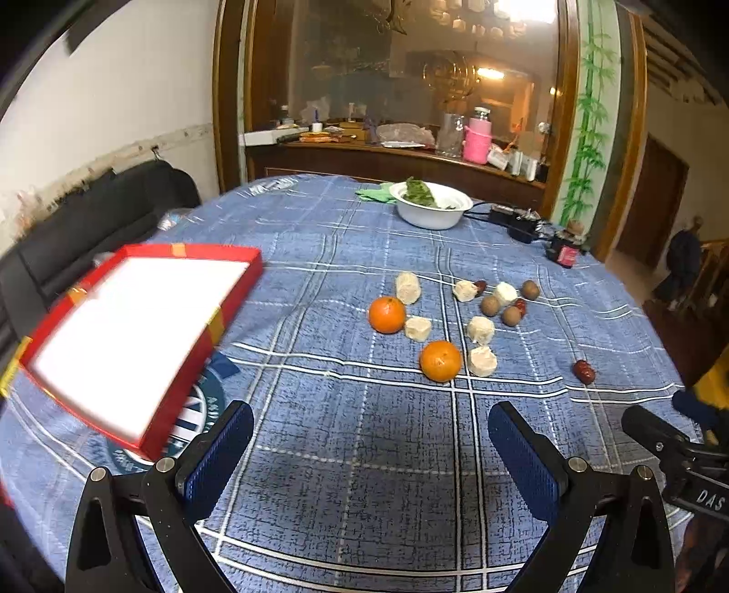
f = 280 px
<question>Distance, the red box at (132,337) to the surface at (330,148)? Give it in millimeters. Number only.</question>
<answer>887</answer>
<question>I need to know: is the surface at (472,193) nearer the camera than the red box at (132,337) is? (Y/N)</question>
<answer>N</answer>
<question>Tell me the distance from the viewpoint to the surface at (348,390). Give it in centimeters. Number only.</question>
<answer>21</answer>
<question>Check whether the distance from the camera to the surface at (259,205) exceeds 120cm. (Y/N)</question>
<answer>N</answer>
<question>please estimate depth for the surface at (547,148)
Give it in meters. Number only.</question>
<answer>0.65</answer>
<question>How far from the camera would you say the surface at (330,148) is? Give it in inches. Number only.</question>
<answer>33</answer>
